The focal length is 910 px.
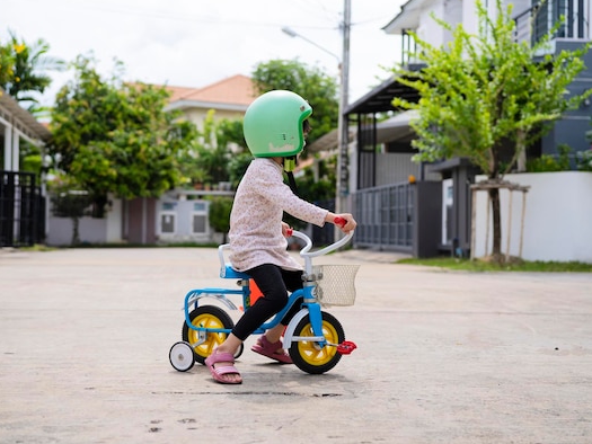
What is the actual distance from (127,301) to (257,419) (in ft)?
19.6

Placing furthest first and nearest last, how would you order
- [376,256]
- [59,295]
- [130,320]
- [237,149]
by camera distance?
1. [237,149]
2. [376,256]
3. [59,295]
4. [130,320]

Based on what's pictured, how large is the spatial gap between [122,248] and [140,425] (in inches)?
1174

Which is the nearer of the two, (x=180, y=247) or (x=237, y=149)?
(x=180, y=247)

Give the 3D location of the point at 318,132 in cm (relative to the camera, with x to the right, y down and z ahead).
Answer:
(106, -424, 4319)

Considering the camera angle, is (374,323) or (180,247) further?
(180,247)

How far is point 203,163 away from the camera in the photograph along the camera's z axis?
4315 centimetres

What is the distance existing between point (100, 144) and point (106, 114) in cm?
178

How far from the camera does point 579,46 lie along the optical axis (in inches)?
744

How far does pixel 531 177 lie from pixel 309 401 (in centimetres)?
1458

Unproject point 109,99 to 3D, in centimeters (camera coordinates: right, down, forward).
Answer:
(-731, -480, 3567)

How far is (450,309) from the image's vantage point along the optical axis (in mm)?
9214

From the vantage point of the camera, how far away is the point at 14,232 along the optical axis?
89.9ft

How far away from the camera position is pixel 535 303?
988cm

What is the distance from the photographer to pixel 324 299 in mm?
4842

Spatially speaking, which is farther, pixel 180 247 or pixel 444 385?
pixel 180 247

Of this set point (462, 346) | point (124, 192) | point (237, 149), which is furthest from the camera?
point (237, 149)

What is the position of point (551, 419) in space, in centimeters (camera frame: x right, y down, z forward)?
(110, 85, 396)

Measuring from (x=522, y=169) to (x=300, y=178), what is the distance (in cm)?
2091

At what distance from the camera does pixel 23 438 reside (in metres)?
3.45

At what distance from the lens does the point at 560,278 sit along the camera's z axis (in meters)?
14.2

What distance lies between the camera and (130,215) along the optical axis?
37.9 meters

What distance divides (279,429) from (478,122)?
13704 mm
